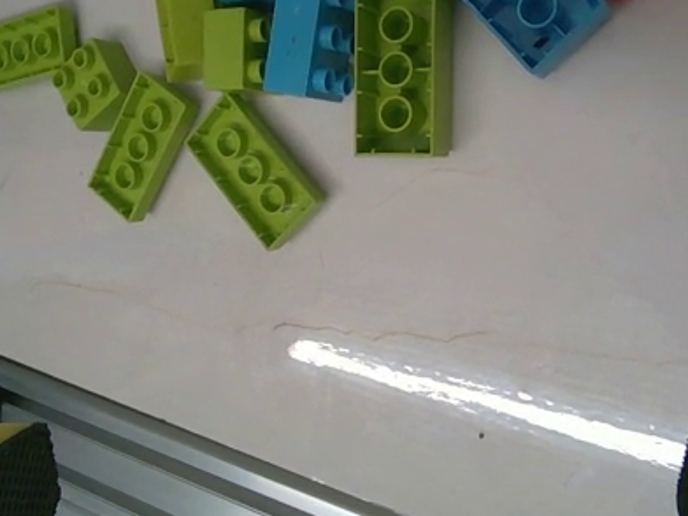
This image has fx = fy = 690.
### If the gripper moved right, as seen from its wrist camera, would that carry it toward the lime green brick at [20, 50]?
no

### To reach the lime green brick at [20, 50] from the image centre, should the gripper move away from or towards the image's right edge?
away from

